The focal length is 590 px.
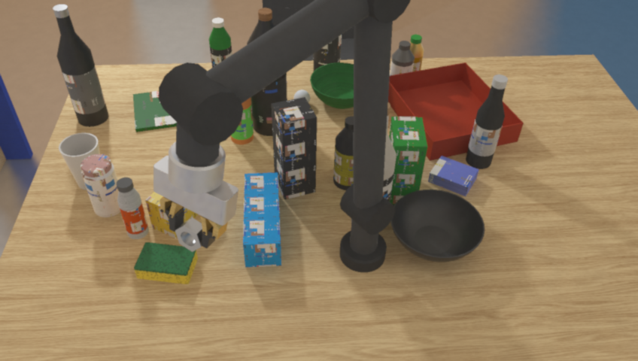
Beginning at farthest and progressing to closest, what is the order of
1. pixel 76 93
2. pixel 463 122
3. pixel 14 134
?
pixel 14 134
pixel 463 122
pixel 76 93

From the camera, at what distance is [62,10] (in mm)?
1282

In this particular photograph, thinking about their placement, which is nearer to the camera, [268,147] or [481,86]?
[268,147]

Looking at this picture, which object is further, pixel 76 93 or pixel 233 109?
pixel 76 93

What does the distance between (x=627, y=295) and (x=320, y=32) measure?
815 mm

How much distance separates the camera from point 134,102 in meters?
1.529

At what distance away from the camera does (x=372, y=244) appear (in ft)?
3.681

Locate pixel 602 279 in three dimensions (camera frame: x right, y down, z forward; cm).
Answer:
(55.3, 19.3, 114.8)

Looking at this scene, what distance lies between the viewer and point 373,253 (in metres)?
1.140

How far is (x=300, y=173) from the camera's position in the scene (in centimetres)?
125.5

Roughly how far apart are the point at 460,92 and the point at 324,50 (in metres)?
0.388

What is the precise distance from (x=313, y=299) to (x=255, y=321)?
0.115 m

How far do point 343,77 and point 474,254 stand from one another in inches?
25.47

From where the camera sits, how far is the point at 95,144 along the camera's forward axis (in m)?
1.278

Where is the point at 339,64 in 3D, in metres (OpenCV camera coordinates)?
(0.056, -0.314, 1.589)

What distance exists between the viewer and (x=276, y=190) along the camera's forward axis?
3.986 ft

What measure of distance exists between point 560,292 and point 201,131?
797 mm

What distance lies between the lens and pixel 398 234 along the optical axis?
3.897 feet

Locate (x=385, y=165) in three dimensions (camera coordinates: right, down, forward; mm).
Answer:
(124, -27, 1098)

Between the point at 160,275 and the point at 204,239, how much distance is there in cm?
35.7

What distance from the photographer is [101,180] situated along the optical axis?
3.833ft

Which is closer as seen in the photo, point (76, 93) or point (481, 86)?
point (76, 93)

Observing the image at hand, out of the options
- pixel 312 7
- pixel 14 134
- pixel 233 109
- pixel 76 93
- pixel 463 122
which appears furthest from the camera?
pixel 14 134
